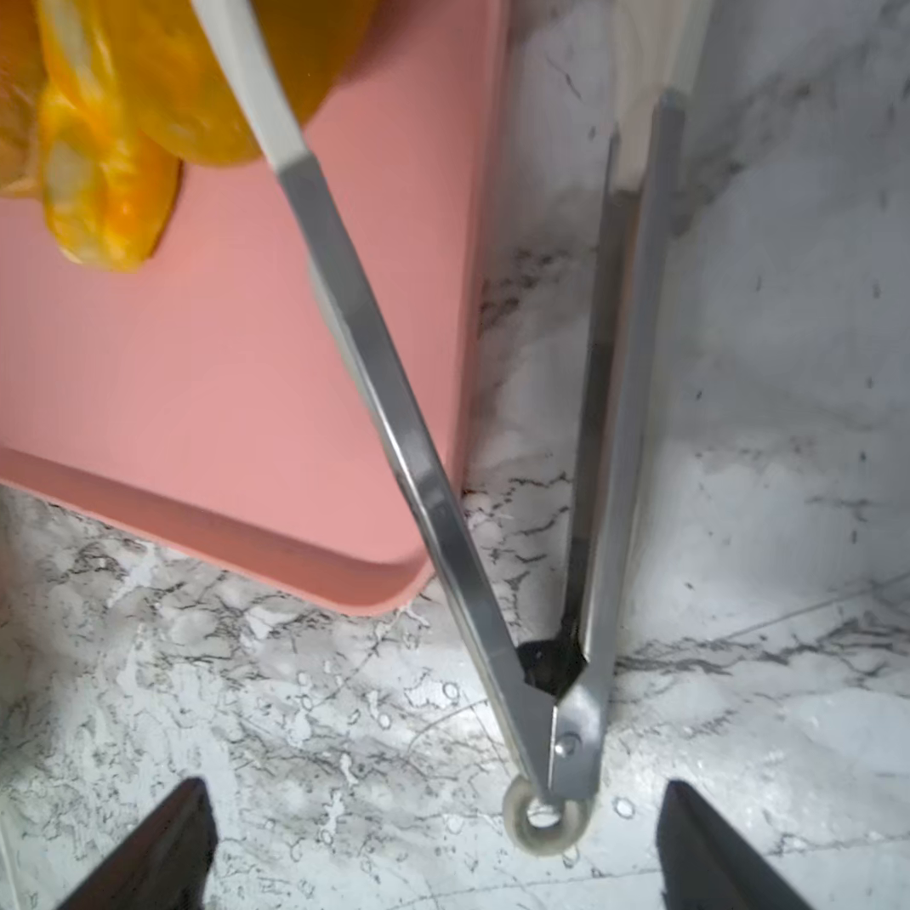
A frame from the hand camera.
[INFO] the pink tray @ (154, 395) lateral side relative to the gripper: left
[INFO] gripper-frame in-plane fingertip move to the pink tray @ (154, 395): 4.1 inches to the left and 0.8 inches up
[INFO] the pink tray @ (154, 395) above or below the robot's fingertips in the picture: above
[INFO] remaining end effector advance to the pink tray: 5.8 inches
